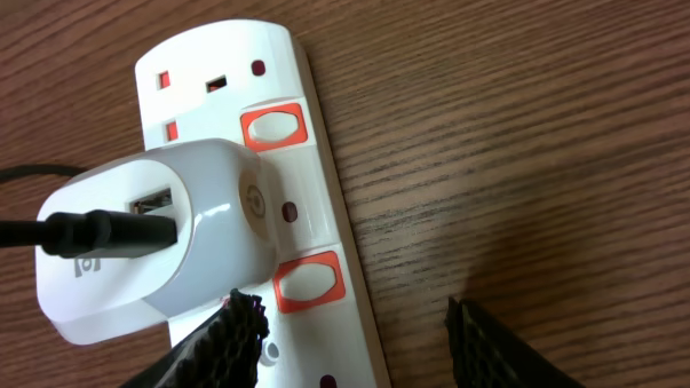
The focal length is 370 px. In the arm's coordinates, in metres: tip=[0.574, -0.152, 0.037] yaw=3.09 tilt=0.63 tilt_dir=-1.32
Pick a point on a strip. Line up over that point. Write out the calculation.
Strip: at (342, 354)
Spot straight below the gripper: (387, 295)
Gap right in the image ≈ -0.010 m
Gap up in the image ≈ -0.015 m
Image right, in the arm's axes = (cos(yaw), sin(yaw)) = (cos(3.09), sin(3.09)) = (-0.999, 0.052)
Image up, in the arm's axes = (-sin(yaw), cos(yaw)) = (-0.052, -0.999)
Move = gap right × image right + gap up × image up = -0.010 × (-0.999, 0.052) + (-0.015) × (-0.052, -0.999) = (0.011, 0.014) m
Target = tip + move = (0.574, -0.152) + (0.011, 0.014) = (0.585, -0.138) m
Length of the move = √(0.011² + 0.014²) = 0.018 m
Lined up to begin with (within 0.02 m)? 0.018 < 0.02, so yes
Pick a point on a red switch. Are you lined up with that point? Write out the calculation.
Red switch: at (306, 282)
Spot straight below the gripper: (387, 295)
Gap right in the image ≈ -0.022 m
Gap up in the image ≈ 0.007 m
Image right, in the arm's axes = (cos(yaw), sin(yaw)) = (cos(3.09), sin(3.09)) = (-0.999, 0.052)
Image up, in the arm's axes = (-sin(yaw), cos(yaw)) = (-0.052, -0.999)
Move = gap right × image right + gap up × image up = -0.022 × (-0.999, 0.052) + 0.007 × (-0.052, -0.999) = (0.022, -0.008) m
Target = tip + move = (0.574, -0.152) + (0.022, -0.008) = (0.596, -0.160) m
Length of the move = √(0.022² + (-0.008)²) = 0.023 m
Lined up (within 0.02 m)? 0.023 ≥ 0.02, so no
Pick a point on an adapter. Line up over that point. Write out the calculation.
Adapter: at (215, 222)
Spot straight below the gripper: (387, 295)
Gap right in the image ≈ -0.034 m
Gap up in the image ≈ 0.023 m
Image right, in the arm's axes = (cos(yaw), sin(yaw)) = (cos(3.09), sin(3.09)) = (-0.999, 0.052)
Image up, in the arm's axes = (-sin(yaw), cos(yaw)) = (-0.052, -0.999)
Move = gap right × image right + gap up × image up = -0.034 × (-0.999, 0.052) + 0.023 × (-0.052, -0.999) = (0.033, -0.025) m
Target = tip + move = (0.574, -0.152) + (0.033, -0.025) = (0.607, -0.177) m
Length of the move = √(0.033² + (-0.025)²) = 0.041 m
Lined up to begin with (within 0.02 m)? 0.041 ≥ 0.02, so no
